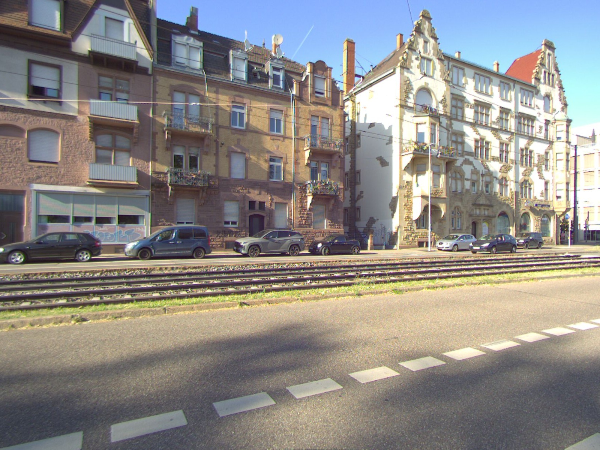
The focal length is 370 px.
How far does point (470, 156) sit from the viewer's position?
126ft

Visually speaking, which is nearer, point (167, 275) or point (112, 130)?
point (167, 275)

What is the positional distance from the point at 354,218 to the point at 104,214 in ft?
78.3

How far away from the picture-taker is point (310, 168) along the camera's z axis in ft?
113

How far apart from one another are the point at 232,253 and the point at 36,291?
13464 millimetres

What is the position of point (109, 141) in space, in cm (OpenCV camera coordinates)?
(-1166, -494, 2332)

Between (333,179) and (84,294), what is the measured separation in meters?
22.3

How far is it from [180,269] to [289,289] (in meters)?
6.96

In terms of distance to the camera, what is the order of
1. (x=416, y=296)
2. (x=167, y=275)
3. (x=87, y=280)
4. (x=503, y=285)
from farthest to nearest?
(x=167, y=275) → (x=87, y=280) → (x=503, y=285) → (x=416, y=296)

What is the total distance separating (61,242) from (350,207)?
2703 cm

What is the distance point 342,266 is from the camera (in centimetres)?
1428

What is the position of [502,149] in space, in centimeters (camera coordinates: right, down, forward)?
(2321, -833, 4120)

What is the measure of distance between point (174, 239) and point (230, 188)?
7367mm

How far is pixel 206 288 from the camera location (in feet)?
32.6

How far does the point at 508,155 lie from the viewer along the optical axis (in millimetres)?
41260

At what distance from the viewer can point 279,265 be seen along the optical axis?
1466 centimetres

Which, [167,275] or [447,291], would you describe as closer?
[447,291]

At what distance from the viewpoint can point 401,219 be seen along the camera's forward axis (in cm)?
3334

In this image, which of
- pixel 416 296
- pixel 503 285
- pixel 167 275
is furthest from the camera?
pixel 167 275

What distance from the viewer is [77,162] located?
73.4 feet

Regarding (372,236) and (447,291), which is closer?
(447,291)

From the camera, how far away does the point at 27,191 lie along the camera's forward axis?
70.0 ft

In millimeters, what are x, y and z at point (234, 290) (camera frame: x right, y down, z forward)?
(-1579, 1514, 9011)
